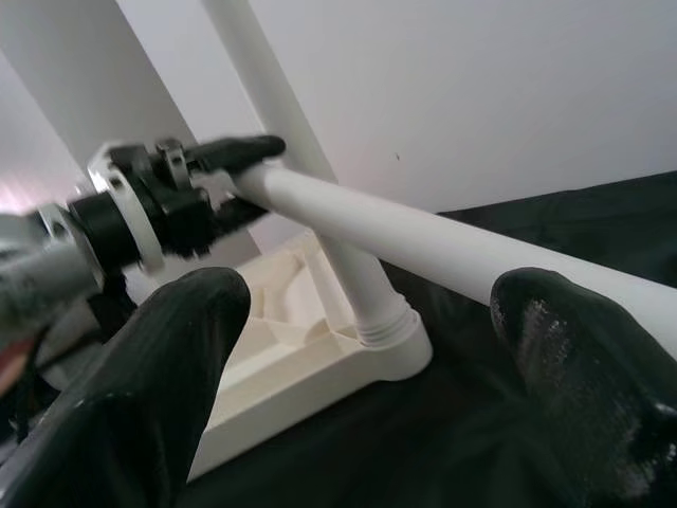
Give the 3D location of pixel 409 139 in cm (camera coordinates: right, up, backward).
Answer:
(9.9, 15.3, -60.1)

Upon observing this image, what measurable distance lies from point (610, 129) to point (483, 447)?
1.108 ft

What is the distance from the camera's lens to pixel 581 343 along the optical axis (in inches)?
2.69

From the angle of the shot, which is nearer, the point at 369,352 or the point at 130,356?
the point at 130,356

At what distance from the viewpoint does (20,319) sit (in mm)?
220

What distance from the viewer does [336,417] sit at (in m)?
0.309

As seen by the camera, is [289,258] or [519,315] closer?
[519,315]

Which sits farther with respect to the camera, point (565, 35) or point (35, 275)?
point (565, 35)

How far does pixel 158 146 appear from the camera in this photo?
271 millimetres

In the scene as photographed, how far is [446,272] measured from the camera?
17.5 cm

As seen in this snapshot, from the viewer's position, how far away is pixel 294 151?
0.293 m

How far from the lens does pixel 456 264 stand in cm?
17.0

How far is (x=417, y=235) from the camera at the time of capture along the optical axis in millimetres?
187

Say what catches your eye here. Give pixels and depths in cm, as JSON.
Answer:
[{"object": "leg", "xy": [423, 243], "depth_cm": 18.4}]

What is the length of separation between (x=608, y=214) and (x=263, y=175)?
297mm

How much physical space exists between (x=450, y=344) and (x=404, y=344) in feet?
0.117

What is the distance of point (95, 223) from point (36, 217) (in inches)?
1.58

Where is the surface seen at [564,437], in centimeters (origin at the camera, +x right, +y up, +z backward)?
(3.9, -3.2, -7.3)
